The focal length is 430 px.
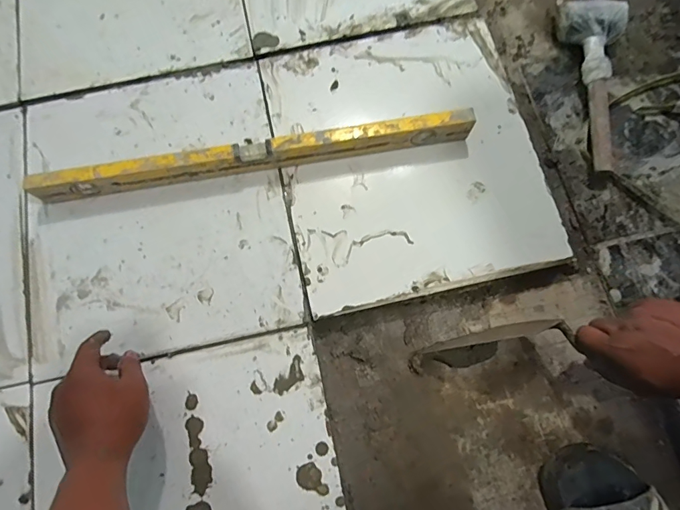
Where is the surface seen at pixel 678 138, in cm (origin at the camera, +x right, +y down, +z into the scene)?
(49.5, -17.1, 63.8)

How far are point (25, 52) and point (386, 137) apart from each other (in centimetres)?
58.5

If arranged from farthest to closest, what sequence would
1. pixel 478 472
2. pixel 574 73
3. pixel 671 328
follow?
pixel 574 73 > pixel 478 472 > pixel 671 328

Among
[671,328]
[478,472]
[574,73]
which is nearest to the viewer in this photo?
[671,328]

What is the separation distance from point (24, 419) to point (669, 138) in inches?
37.45

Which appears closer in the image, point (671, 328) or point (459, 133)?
point (671, 328)

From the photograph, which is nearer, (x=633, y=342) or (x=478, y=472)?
(x=633, y=342)

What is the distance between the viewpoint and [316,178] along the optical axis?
596mm

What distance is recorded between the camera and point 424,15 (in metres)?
0.67

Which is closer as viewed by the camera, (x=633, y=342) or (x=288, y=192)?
(x=633, y=342)

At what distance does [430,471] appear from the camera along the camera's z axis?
0.53m

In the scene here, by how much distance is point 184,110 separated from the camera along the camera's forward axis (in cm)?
62.8

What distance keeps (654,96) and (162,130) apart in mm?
735

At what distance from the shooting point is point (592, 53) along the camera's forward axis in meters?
0.64

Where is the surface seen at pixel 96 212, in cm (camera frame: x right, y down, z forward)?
(-33.5, -5.8, 58.6)

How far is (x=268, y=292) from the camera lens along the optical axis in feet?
1.81

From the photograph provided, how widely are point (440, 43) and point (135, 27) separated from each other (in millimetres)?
477

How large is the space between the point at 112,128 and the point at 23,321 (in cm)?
29.0

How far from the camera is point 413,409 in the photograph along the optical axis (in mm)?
550

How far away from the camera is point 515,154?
602 millimetres

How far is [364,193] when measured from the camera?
0.59 meters

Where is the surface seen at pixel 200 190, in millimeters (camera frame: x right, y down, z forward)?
(-194, -89, 593)

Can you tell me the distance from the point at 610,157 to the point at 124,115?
700 millimetres
